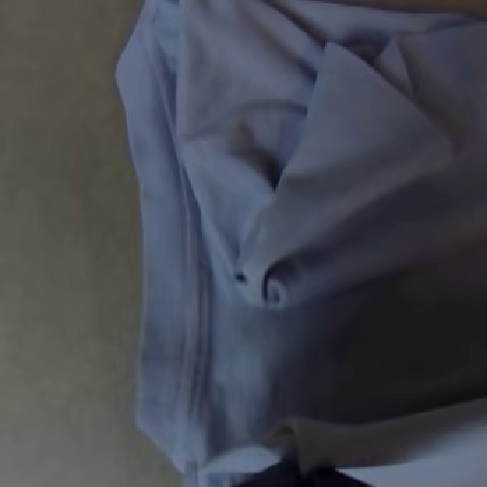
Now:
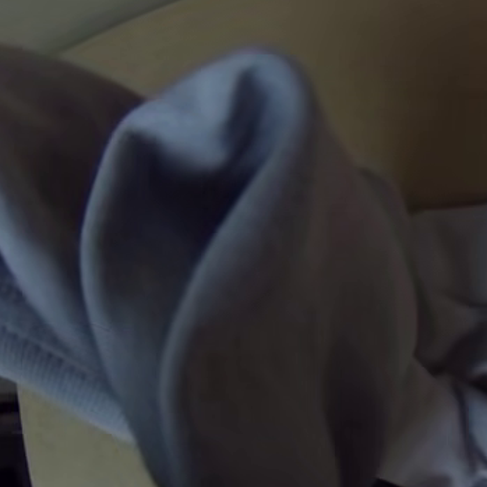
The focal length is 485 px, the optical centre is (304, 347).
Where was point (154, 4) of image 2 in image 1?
out of view
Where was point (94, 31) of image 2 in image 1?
out of view
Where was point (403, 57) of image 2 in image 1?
out of view
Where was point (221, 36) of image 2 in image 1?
out of view
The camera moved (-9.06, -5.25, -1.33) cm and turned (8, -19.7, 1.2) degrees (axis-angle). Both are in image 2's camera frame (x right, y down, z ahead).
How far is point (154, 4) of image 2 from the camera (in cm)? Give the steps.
Same point in image 1: out of view, so can't triangulate
Depth by eye ≈ 30.0 cm
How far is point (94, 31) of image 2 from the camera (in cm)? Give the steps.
Same point in image 1: out of view, so can't triangulate
Depth by eye ≈ 30.9 cm
